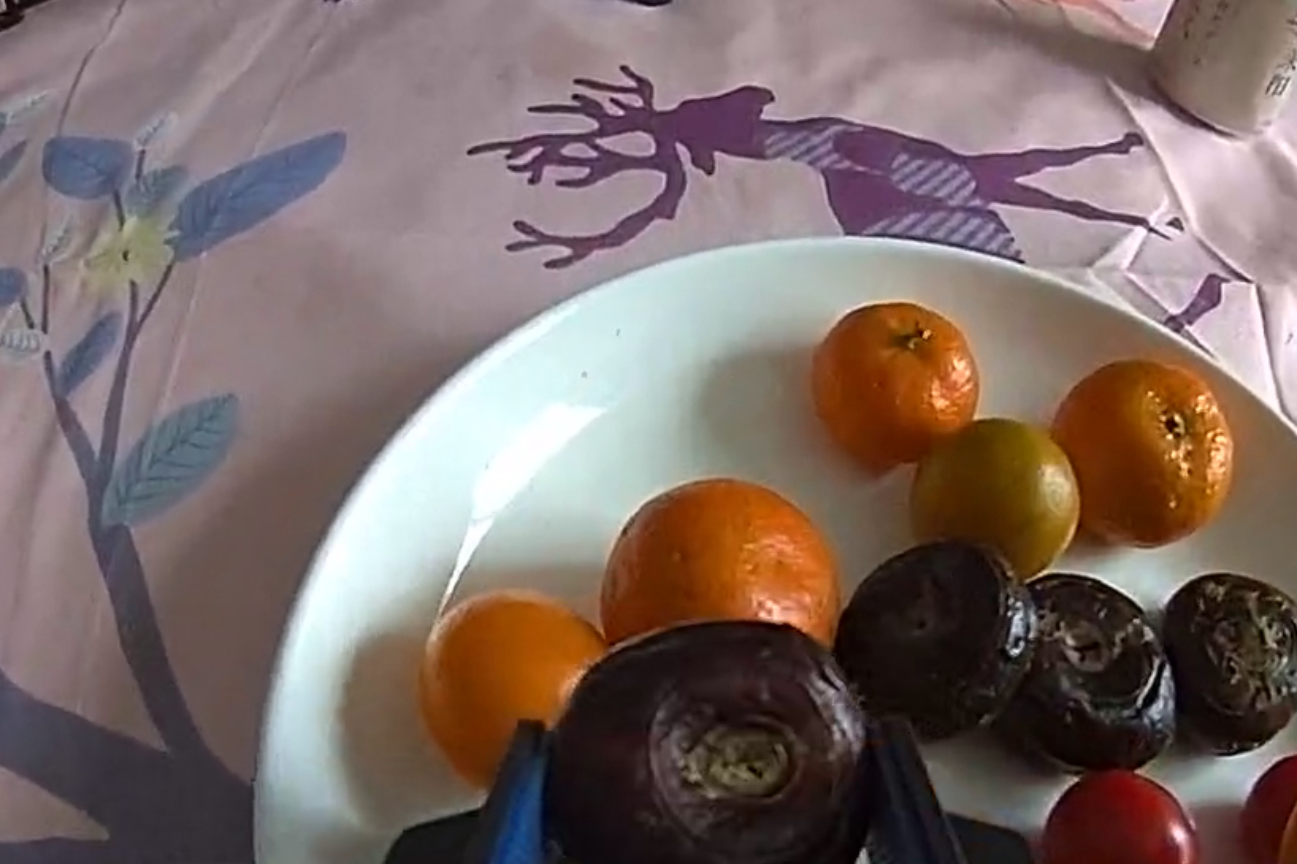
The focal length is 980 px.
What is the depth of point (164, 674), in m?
0.18
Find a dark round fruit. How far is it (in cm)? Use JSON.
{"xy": [703, 750], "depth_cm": 11.0}
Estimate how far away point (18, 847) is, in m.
0.16
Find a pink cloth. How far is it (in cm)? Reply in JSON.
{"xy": [262, 186], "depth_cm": 26.5}
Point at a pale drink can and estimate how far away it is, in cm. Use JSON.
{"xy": [1248, 13], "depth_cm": 31.4}
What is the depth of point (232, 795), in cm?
17.1
